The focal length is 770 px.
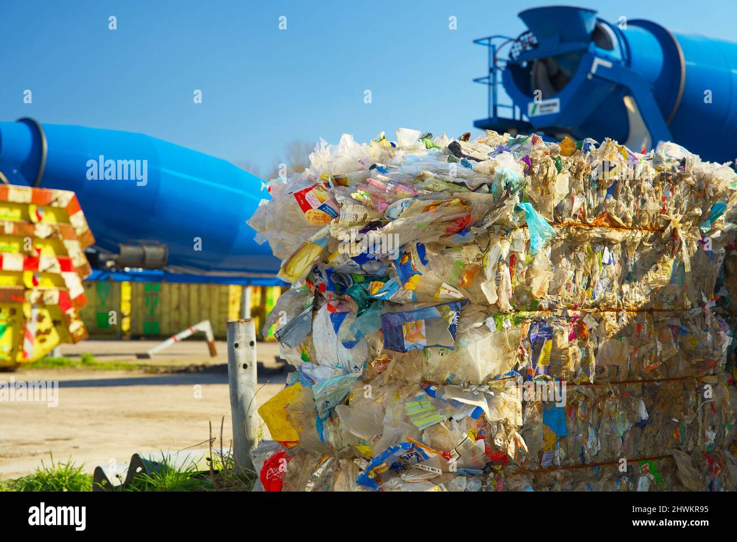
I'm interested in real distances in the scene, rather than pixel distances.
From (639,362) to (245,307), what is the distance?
1283 cm

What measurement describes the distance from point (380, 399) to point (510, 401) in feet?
2.01

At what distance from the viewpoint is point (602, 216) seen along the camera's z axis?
4.08 metres

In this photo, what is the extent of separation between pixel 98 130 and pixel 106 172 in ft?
2.27

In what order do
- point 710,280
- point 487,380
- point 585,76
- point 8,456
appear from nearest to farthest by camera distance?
point 487,380, point 710,280, point 8,456, point 585,76

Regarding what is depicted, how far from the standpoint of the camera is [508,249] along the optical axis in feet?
11.8

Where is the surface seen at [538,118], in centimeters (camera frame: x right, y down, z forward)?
(263, -237, 1193)

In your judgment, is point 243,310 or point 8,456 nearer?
point 8,456

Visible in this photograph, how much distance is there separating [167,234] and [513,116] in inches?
251

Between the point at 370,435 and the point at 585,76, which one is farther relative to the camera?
the point at 585,76

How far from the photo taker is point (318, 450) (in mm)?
4035

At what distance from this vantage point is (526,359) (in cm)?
372

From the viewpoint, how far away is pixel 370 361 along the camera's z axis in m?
3.76

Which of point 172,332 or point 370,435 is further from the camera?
point 172,332

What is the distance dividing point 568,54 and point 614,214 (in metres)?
7.97

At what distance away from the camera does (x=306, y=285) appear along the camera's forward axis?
166 inches

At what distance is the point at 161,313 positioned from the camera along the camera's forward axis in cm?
2306

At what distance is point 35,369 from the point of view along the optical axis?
13203 mm

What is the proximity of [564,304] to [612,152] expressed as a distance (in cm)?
91

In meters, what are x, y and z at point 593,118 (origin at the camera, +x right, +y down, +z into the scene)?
(3.41, -2.31, 11.69)

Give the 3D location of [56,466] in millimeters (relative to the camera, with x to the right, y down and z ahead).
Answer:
(-2397, 1500, 5914)

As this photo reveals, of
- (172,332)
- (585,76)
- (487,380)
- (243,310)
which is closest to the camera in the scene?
(487,380)

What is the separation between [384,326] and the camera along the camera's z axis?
3.68 metres
